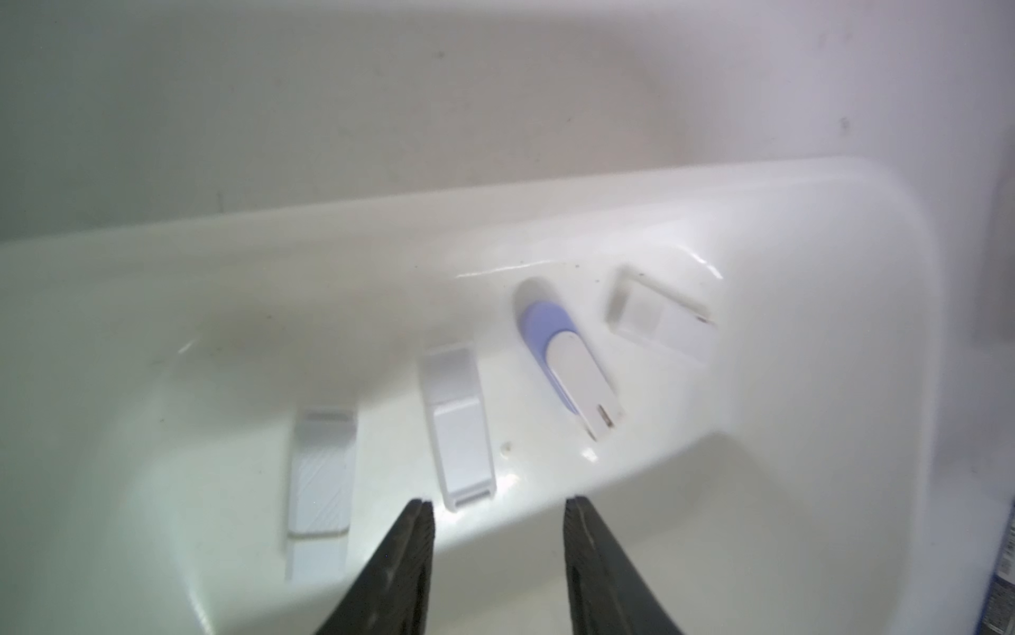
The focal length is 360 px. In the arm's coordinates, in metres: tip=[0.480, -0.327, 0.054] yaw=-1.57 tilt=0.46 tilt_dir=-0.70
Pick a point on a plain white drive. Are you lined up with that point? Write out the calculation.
Plain white drive: at (461, 423)
Going straight down, the gripper lands at: (473, 448)
Error right in the image ≈ -0.004 m
Error up in the image ≈ 0.010 m
Image right, in the arm's axes = (cos(yaw), sin(yaw)) = (cos(-1.57), sin(-1.57)) = (0.001, -1.000)
Image up, in the arm's axes = (-sin(yaw), cos(yaw)) = (1.000, 0.001)
Move = error right × image right + error up × image up = -0.004 × (0.001, -1.000) + 0.010 × (1.000, 0.001) = (0.010, 0.004) m
Target = tip + move = (0.480, -0.327) + (0.010, 0.004) = (0.490, -0.323) m
Distance to move = √(0.010² + 0.004²) = 0.011 m
Lined up (within 0.02 m)? 0.011 < 0.02, so yes
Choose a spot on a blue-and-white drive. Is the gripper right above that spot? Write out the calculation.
Blue-and-white drive: at (568, 363)
Going straight down, the gripper lands at: (473, 448)
Error right in the image ≈ 0.036 m
Error up in the image ≈ 0.028 m
Image right, in the arm's axes = (cos(yaw), sin(yaw)) = (cos(-1.57), sin(-1.57)) = (0.001, -1.000)
Image up, in the arm's axes = (-sin(yaw), cos(yaw)) = (1.000, 0.001)
Move = error right × image right + error up × image up = 0.036 × (0.001, -1.000) + 0.028 × (1.000, 0.001) = (0.028, -0.036) m
Target = tip + move = (0.480, -0.327) + (0.028, -0.036) = (0.508, -0.363) m
Distance to move = √(0.028² + (-0.036)²) = 0.046 m
Lined up (within 0.02 m)? 0.046 ≥ 0.02, so no
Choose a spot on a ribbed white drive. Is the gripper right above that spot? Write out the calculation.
Ribbed white drive: at (325, 473)
Going straight down, the gripper lands at: (473, 448)
Error right in the image ≈ -0.049 m
Error up in the image ≈ -0.001 m
Image right, in the arm's axes = (cos(yaw), sin(yaw)) = (cos(-1.57), sin(-1.57)) = (0.001, -1.000)
Image up, in the arm's axes = (-sin(yaw), cos(yaw)) = (1.000, 0.001)
Move = error right × image right + error up × image up = -0.049 × (0.001, -1.000) + (-0.001) × (1.000, 0.001) = (-0.001, 0.049) m
Target = tip + move = (0.480, -0.327) + (-0.001, 0.049) = (0.479, -0.278) m
Distance to move = √((-0.001)² + 0.049²) = 0.049 m
Lined up (within 0.02 m)? 0.049 ≥ 0.02, so no
